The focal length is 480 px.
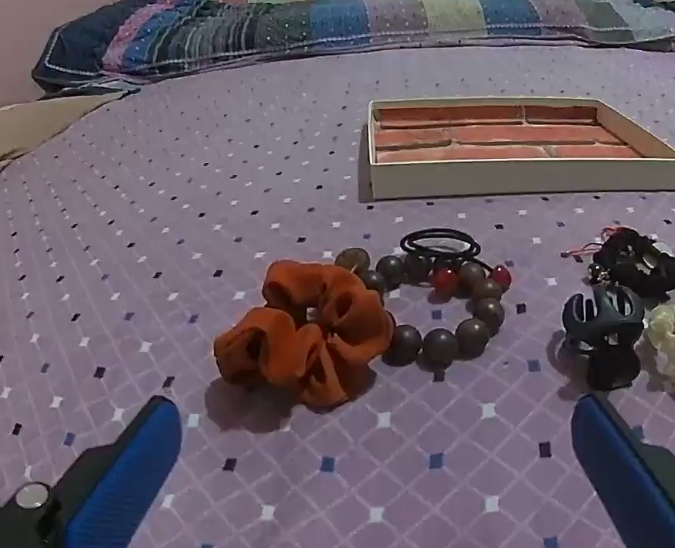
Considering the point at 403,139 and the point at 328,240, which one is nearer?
the point at 328,240

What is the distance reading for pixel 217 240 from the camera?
0.395 meters

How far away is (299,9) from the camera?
1.258 meters

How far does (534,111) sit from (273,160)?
0.358m

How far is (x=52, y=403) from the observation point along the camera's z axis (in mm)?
258

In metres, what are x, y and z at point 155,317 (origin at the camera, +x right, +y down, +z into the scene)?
(-0.127, 0.031, 0.315)

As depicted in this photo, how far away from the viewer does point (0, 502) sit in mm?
201

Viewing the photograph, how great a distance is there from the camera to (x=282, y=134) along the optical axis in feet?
2.092

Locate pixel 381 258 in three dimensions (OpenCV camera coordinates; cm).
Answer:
(2.9, -1.0, 31.5)

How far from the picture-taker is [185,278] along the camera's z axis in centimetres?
34.9

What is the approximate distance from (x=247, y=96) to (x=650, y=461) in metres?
0.930

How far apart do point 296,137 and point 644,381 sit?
0.517 m

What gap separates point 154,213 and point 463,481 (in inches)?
15.39

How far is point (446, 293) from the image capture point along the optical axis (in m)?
0.304

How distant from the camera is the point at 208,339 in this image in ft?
0.962

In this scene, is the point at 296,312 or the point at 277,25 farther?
the point at 277,25

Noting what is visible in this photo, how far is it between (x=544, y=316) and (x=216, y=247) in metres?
0.256

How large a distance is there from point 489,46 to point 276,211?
3.312 ft

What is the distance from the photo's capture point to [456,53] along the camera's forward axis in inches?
42.00

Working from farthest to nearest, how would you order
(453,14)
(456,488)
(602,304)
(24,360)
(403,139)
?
(453,14) → (403,139) → (24,360) → (602,304) → (456,488)

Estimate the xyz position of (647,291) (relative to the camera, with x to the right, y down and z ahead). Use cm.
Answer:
(19.9, 1.3, 26.1)

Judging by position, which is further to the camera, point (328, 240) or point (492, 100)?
point (492, 100)

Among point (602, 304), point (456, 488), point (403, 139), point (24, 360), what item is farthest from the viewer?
point (403, 139)
